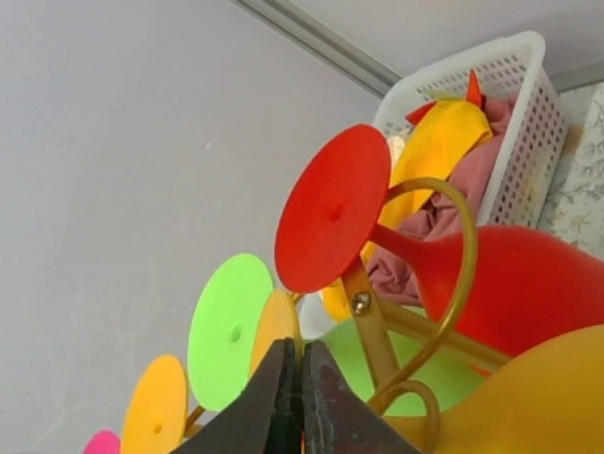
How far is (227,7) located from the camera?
792mm

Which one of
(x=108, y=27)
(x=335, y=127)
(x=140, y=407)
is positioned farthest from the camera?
(x=335, y=127)

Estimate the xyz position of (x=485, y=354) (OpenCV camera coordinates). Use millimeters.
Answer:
(73, 51, 242)

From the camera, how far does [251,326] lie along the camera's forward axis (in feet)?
0.923

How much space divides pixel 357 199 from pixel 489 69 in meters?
0.474

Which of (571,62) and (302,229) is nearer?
(302,229)

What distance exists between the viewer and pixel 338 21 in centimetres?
80.7

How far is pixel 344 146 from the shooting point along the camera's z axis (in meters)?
0.271

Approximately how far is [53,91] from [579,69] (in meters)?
0.578

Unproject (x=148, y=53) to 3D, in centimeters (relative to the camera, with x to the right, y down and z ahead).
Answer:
(-18.1, -20.3, 74.7)

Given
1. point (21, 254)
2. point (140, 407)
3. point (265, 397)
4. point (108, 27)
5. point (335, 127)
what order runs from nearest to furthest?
point (265, 397) → point (140, 407) → point (21, 254) → point (108, 27) → point (335, 127)

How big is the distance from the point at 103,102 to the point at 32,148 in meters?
0.096

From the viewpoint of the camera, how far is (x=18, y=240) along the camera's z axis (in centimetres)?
67.8

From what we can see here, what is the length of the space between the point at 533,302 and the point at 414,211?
395 mm

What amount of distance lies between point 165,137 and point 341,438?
70.5 centimetres

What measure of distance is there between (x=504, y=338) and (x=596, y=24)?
1.599 ft

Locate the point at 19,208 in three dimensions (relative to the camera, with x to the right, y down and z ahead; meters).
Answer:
(-0.308, -0.019, 0.679)

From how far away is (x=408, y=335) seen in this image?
0.237 metres

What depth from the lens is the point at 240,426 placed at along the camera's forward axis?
8.9 cm

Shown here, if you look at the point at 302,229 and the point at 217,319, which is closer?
the point at 302,229

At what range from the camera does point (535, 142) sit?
60.3 cm

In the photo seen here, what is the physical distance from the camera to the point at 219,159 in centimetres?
78.6
